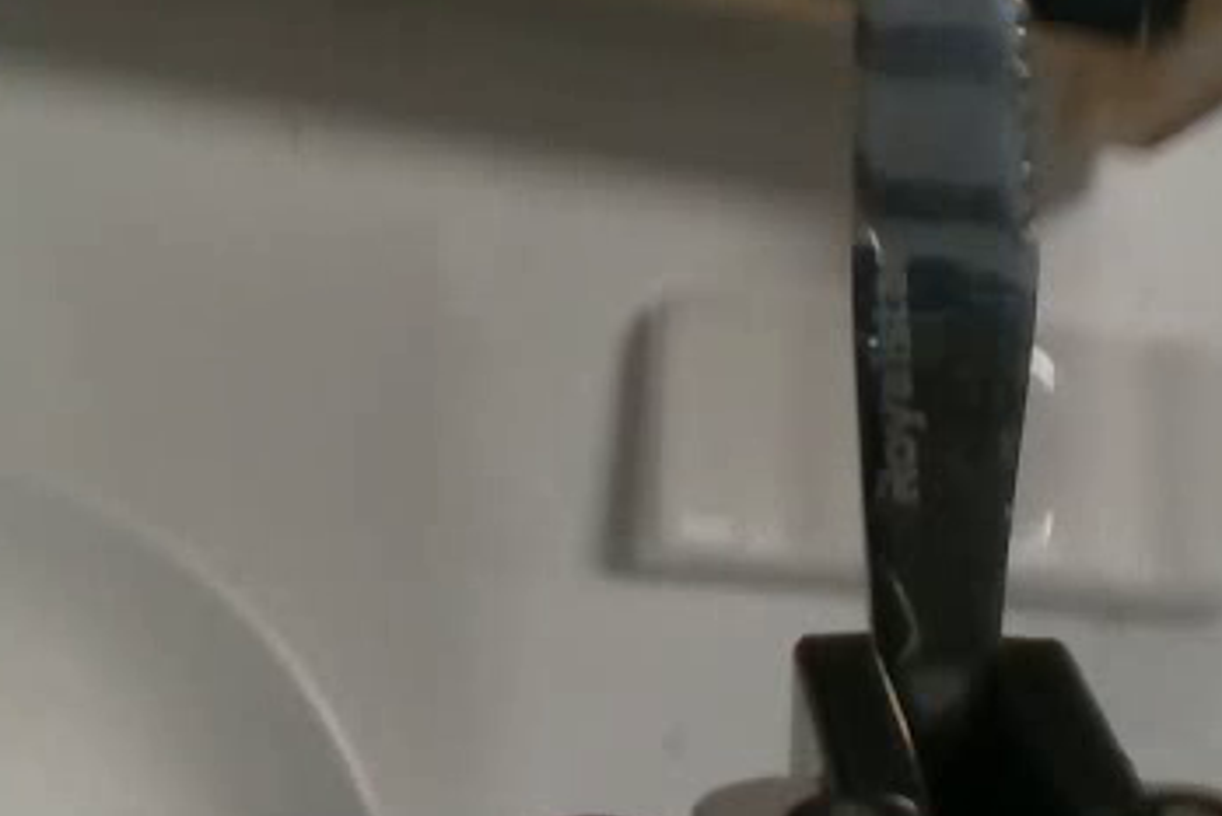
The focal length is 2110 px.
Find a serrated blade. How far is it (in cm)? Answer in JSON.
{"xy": [943, 152], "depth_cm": 17.3}
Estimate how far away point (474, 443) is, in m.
0.352
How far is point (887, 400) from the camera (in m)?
0.178
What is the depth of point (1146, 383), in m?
0.351
